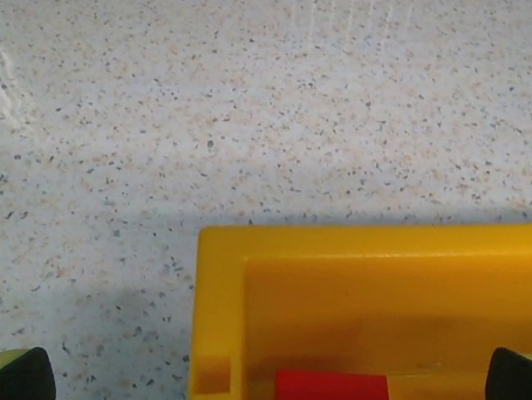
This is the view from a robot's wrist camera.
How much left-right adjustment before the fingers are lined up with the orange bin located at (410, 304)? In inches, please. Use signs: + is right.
1.6

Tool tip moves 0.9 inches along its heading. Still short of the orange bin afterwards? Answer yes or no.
yes

